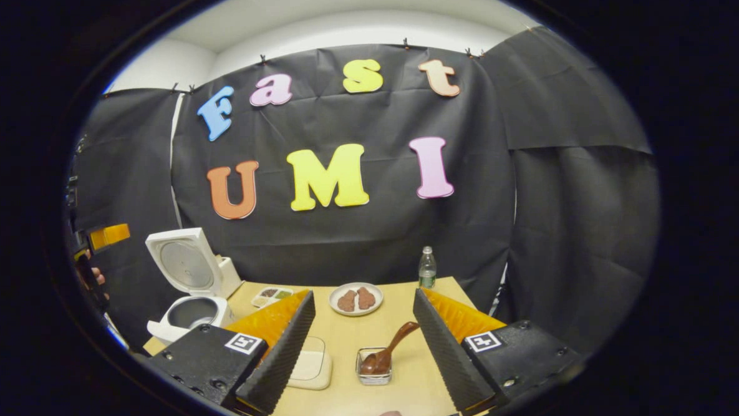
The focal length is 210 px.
Depth of the spot at (466,139) from the viewer?
Around 824 mm.
Estimate, in the real 3D scene, the distance from the spot at (466,139) to the spot at (226,232).
1302 mm or so.
How far is the spot at (466,168) from the spot at (346,239)?
I get 674 mm.
What distance is there between the spot at (449,178) and the spot at (277,149)?
~810 mm
What is the depth value of the spot at (346,239)?
Looks like 872 mm.
